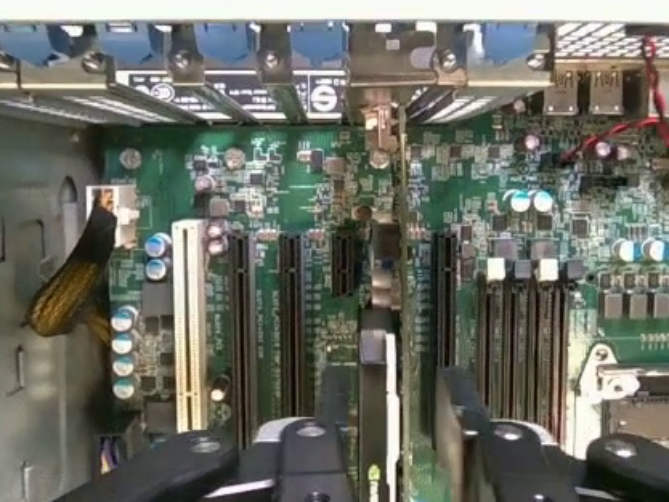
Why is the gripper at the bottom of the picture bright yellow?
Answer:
It isn't yellow; it's mostly black.
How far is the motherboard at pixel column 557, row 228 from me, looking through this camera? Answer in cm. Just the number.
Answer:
26
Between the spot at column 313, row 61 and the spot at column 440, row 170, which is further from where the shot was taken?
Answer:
spot at column 440, row 170
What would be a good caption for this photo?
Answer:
A robot gripper reaches over an expansion card inside an open computer case.
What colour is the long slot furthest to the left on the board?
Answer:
White or cream
